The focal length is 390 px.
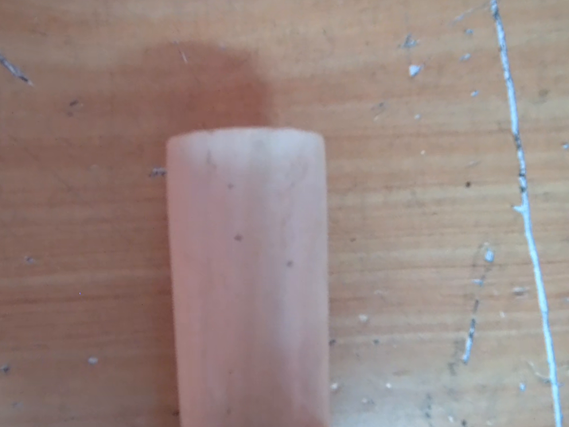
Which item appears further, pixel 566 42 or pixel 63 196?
pixel 566 42

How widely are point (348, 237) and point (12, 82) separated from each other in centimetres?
9.6

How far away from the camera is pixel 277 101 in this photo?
0.350ft

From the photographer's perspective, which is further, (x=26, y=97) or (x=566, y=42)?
(x=566, y=42)

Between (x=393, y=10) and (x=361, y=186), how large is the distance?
0.05 metres

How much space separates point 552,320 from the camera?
115mm

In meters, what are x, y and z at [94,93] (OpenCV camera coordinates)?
(-0.050, -0.029, 0.101)

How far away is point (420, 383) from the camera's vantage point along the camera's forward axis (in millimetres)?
109

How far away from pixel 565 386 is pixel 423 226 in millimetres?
63

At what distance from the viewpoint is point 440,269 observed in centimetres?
11.1

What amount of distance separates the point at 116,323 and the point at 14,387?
0.099 ft

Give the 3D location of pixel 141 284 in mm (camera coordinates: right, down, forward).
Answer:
(-38, 18, 100)

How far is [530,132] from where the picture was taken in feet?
0.38

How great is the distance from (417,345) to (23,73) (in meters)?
0.13

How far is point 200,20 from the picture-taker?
105mm

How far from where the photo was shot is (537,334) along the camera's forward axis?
0.11 meters

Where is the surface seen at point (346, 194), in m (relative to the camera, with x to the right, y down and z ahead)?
(0.017, -0.005, 0.108)

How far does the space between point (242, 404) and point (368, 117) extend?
0.08 metres

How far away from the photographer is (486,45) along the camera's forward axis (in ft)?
0.38

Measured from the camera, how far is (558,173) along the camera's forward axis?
11.7cm
